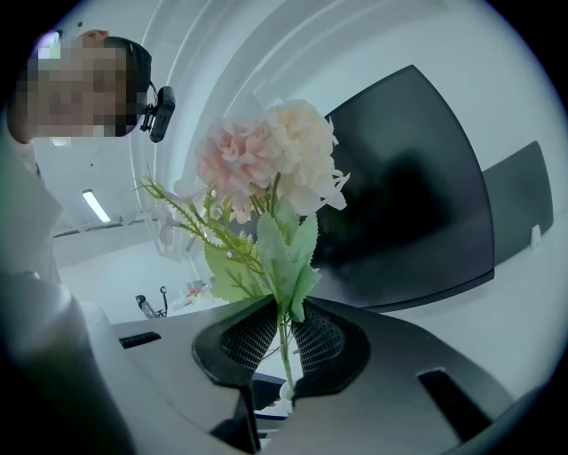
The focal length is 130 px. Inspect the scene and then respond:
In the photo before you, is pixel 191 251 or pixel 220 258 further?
pixel 191 251

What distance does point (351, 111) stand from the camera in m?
0.152

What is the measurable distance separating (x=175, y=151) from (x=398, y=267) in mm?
1501

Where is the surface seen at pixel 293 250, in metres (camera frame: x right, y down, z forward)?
(0.006, 0.017, 0.094)

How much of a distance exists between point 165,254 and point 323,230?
395.0cm

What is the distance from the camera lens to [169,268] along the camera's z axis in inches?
101.93

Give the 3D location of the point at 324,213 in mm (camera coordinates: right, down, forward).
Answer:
(68, -21, 224)

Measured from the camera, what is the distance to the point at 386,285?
0.620ft

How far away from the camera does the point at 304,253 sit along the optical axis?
3.68 inches

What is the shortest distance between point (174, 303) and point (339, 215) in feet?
9.062

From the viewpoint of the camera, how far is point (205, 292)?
1098 mm

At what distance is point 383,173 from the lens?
0.514ft

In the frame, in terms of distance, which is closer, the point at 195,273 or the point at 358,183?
the point at 358,183

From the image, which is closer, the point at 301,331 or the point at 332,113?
the point at 301,331

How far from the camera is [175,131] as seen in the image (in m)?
0.706

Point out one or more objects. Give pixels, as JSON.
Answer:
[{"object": "thin green stem", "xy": [284, 351]}]

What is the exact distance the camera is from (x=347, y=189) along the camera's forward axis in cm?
19.2

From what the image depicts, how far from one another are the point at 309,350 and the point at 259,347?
0.114ft
